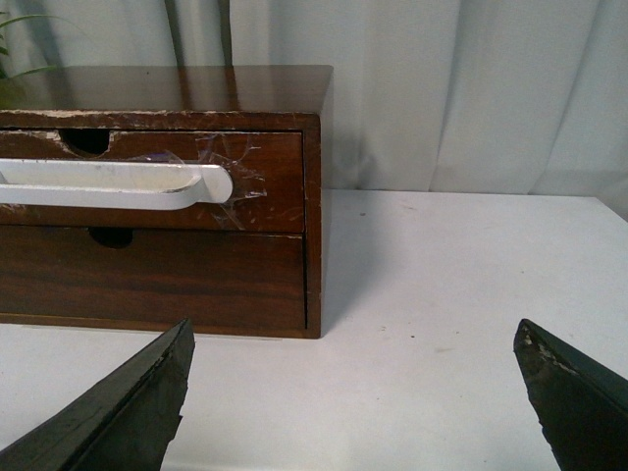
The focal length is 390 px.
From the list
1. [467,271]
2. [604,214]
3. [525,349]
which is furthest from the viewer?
[604,214]

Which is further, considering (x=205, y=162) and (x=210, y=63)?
(x=210, y=63)

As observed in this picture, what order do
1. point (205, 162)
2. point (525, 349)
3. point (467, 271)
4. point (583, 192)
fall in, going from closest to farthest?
point (525, 349) < point (205, 162) < point (467, 271) < point (583, 192)

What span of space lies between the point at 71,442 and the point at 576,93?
0.680 meters

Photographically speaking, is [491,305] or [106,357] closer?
[106,357]

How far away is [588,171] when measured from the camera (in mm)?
611

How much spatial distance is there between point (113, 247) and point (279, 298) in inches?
5.82

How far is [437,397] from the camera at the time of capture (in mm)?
317

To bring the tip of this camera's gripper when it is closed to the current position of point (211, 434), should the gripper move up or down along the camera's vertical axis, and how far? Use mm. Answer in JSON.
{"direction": "down", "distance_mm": 124}

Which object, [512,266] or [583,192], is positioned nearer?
[512,266]

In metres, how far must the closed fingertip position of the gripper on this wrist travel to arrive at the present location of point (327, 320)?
0.303

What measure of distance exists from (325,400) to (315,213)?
0.152 metres

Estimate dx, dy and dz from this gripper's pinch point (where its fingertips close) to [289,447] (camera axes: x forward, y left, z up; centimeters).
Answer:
(18.2, 2.6, -12.9)

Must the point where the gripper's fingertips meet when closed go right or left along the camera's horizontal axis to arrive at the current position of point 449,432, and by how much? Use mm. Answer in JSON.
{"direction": "right", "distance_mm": 93}

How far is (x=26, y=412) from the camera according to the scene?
0.310 meters

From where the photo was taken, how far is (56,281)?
357 mm

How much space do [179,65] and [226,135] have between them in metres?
0.374

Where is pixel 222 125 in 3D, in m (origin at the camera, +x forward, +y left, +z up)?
(0.269, 0.064, 0.079)

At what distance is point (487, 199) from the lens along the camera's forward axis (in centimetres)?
63.3

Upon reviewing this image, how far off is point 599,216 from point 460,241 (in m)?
0.239

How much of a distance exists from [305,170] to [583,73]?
48.7cm

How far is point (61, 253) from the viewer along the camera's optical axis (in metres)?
0.339

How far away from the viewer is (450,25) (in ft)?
1.659

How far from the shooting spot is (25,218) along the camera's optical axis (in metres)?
0.323

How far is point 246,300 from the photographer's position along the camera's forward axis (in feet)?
1.140

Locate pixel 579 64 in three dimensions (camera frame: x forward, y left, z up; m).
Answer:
(0.525, -0.360, 0.239)

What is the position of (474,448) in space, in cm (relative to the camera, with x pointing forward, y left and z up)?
(27.9, -11.5, -15.1)
